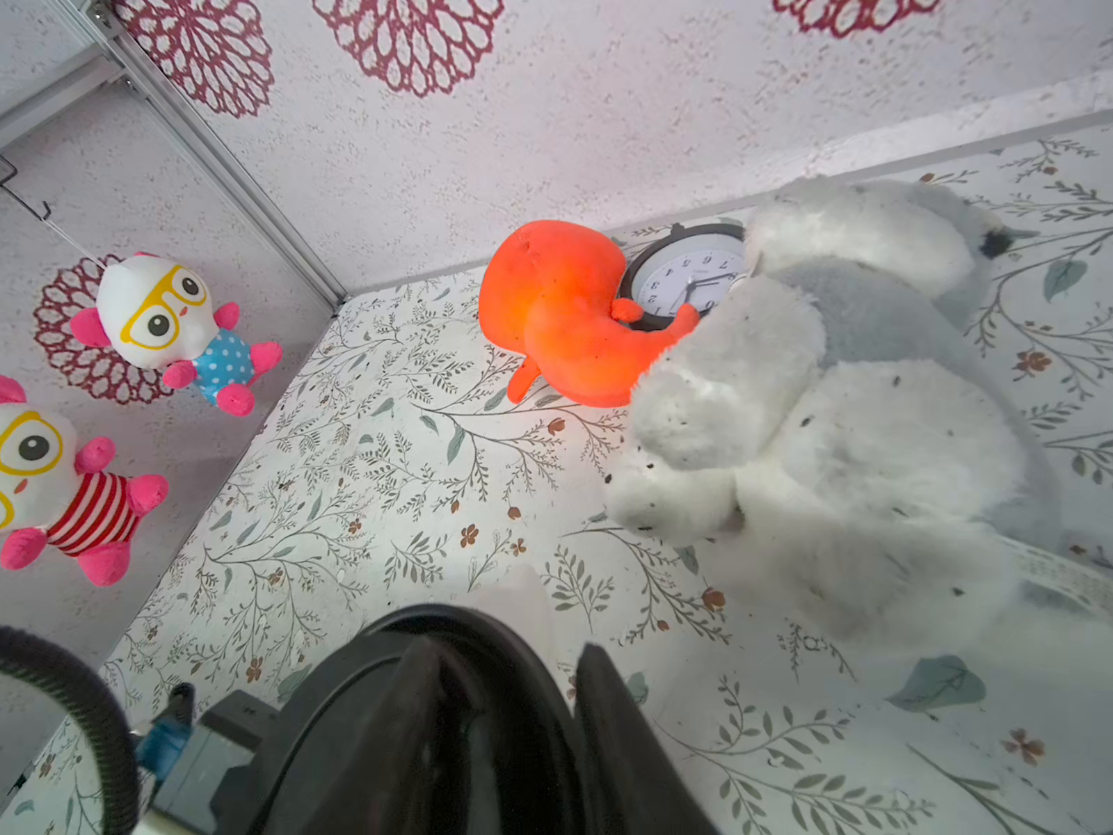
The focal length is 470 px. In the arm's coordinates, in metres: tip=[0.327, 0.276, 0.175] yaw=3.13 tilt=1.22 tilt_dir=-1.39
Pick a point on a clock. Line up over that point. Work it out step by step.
Clock: at (691, 265)
Spot straight below the gripper: (520, 681)
Error right in the picture ≈ 0.077 m
Error up in the picture ≈ 0.302 m
Picture right, in the arm's axes = (cos(yaw), sin(yaw)) = (cos(3.13), sin(3.13)) = (-1.000, 0.012)
Picture up, in the arm's axes = (-sin(yaw), cos(yaw)) = (-0.012, -1.000)
Move = error right × picture right + error up × picture up = 0.077 × (-1.000, 0.012) + 0.302 × (-0.012, -1.000) = (-0.081, -0.301) m
Target = tip + move = (0.327, 0.276) + (-0.081, -0.301) = (0.246, -0.025) m
Length of the move = √((-0.081)² + (-0.301)²) = 0.312 m
Lined up to begin with (within 0.02 m)? 0.312 ≥ 0.02, so no
